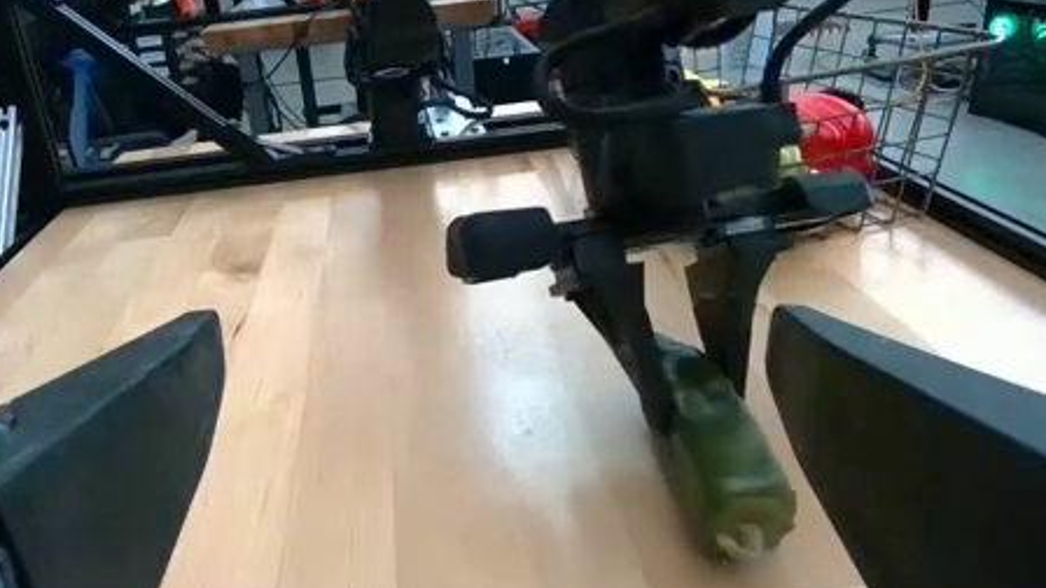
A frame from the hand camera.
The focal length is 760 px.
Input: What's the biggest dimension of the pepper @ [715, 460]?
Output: Roughly 0.091 m.
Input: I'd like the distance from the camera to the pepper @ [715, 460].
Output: Roughly 0.291 m.
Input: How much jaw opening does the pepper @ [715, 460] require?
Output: Roughly 0.042 m.
